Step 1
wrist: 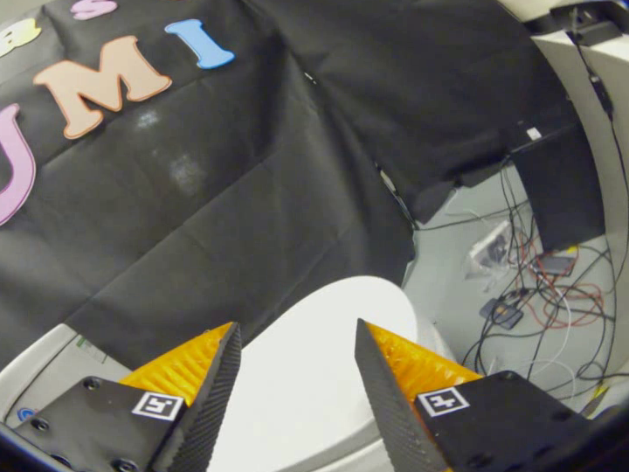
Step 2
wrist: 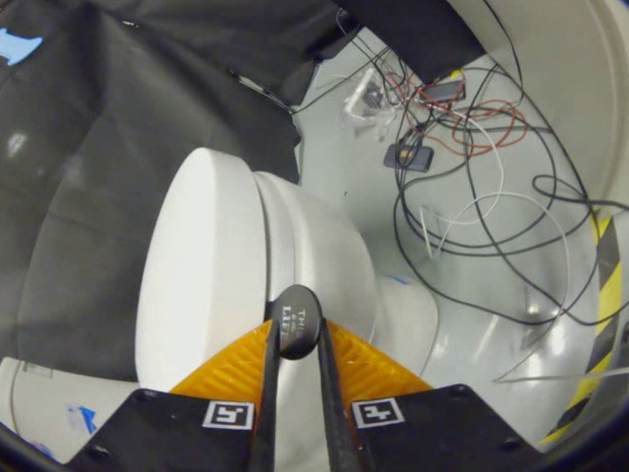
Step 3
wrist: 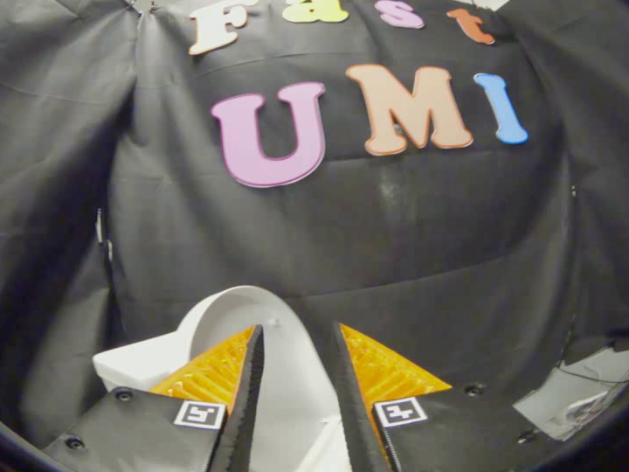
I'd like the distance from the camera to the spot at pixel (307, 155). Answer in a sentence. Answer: It's about 0.704 m away.
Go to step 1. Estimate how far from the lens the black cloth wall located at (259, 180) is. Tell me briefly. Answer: 0.826 m, roughly.
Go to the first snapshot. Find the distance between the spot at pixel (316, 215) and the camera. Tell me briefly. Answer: Around 0.910 m.
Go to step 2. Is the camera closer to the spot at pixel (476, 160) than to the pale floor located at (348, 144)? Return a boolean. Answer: True
